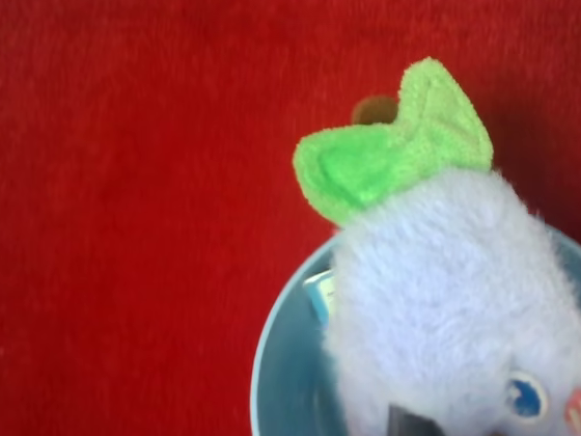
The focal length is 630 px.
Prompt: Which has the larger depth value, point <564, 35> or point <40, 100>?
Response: point <40, 100>

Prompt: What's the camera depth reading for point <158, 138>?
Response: 286 mm

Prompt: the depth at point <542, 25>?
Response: 267 mm

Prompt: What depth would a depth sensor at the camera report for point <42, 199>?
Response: 287 mm

